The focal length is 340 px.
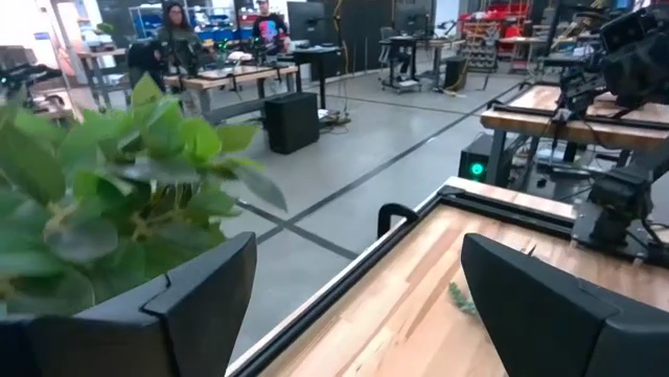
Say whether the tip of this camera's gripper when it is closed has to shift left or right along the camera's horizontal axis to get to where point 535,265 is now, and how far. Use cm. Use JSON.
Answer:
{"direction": "right", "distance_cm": 3.8}

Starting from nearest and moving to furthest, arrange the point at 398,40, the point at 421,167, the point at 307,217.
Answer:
the point at 307,217, the point at 421,167, the point at 398,40

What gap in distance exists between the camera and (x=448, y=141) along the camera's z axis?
4.148 meters

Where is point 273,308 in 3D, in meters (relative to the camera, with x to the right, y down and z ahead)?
(-0.339, 0.624, 1.805)

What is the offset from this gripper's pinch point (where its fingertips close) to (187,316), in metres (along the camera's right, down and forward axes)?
(-0.039, 0.005, -0.045)

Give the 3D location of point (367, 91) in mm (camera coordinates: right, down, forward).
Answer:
(600, -1947, 6619)

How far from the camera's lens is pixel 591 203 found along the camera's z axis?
0.822m

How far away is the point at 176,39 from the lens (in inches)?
141.28

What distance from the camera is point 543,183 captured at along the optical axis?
242.9cm

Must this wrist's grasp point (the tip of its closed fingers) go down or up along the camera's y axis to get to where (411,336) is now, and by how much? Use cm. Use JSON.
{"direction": "down", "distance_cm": 21.5}

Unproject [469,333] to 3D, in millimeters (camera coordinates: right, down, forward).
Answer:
(215, 229, 544)

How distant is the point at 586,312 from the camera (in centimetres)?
6.2

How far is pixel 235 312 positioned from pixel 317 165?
3.541 m

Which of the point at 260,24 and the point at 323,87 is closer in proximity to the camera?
the point at 260,24

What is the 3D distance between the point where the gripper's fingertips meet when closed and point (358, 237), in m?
2.314

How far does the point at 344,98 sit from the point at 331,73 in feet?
2.745

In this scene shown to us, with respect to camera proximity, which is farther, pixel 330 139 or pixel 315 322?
pixel 330 139

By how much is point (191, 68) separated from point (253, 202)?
1.799 metres

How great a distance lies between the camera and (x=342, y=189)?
3.099 meters

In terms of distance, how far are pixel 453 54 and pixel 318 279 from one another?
19.374 feet

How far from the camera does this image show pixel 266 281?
79.23 inches

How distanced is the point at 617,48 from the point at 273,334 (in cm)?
69.9

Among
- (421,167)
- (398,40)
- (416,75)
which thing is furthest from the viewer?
(416,75)

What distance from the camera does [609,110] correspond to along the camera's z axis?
1640 mm

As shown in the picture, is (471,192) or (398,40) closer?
(471,192)

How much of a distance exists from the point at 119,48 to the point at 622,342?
585.8cm

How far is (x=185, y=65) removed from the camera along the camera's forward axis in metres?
3.629
